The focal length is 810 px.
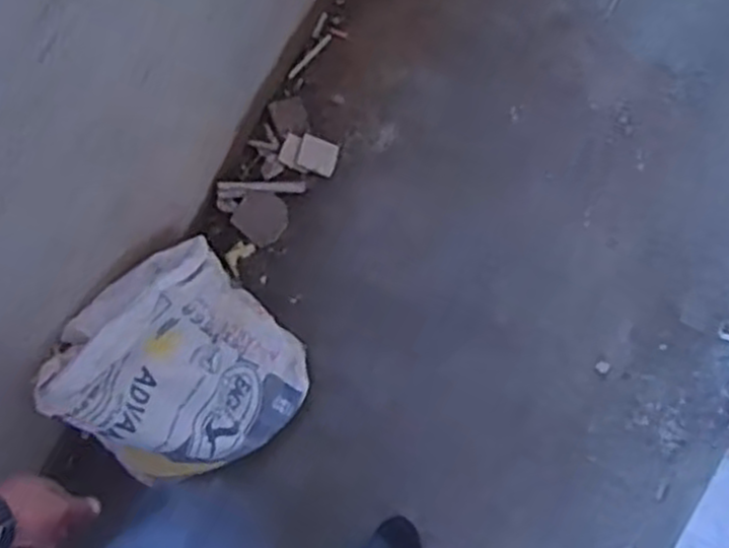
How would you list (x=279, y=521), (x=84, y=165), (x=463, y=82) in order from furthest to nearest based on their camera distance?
(x=463, y=82)
(x=279, y=521)
(x=84, y=165)

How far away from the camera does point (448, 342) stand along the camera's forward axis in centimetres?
154.6

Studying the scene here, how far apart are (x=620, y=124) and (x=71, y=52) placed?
1.081 meters

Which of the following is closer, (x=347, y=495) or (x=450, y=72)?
(x=347, y=495)

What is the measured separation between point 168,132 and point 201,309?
1.003 ft

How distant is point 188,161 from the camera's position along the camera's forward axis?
4.401 ft

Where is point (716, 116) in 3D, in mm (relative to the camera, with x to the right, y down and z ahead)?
(652, -291, 1589)

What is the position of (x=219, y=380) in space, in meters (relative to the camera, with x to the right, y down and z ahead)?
(-0.250, 0.182, 1.367)

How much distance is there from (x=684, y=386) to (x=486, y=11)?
82.5cm

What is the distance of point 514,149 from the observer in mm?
1613

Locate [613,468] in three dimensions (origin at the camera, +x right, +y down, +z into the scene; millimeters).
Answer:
(437, 344, 1448)

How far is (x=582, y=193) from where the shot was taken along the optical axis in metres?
1.588

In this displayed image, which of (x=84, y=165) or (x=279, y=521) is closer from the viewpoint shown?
(x=84, y=165)

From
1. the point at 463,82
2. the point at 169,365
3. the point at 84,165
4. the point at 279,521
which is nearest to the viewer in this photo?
the point at 84,165

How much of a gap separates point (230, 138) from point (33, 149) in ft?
1.867

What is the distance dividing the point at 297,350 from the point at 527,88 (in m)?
0.687

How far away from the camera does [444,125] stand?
163.0cm

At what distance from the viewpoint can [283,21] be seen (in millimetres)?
1455

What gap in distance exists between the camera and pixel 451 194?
160.0 centimetres

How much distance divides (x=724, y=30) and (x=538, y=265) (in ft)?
1.950

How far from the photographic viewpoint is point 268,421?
56.26 inches

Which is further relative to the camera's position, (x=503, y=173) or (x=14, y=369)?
(x=503, y=173)

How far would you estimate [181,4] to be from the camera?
108.2 cm
